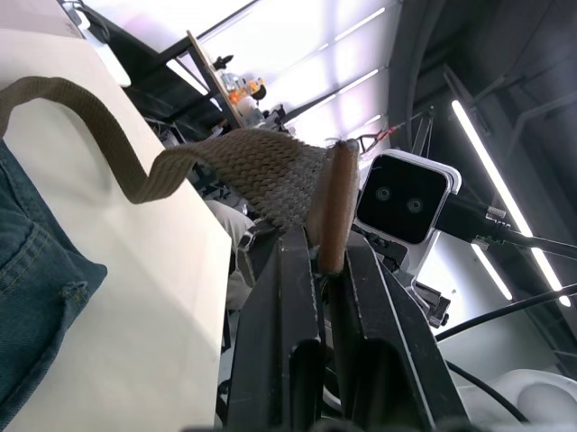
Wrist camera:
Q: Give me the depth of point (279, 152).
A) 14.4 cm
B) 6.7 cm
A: A)
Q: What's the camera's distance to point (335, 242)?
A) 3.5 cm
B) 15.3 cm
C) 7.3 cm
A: C)
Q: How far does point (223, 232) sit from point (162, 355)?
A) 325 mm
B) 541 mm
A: A)
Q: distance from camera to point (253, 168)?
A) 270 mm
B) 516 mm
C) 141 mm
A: C)
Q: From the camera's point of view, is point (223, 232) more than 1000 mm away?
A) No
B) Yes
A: A)
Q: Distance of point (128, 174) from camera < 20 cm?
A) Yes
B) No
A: B)
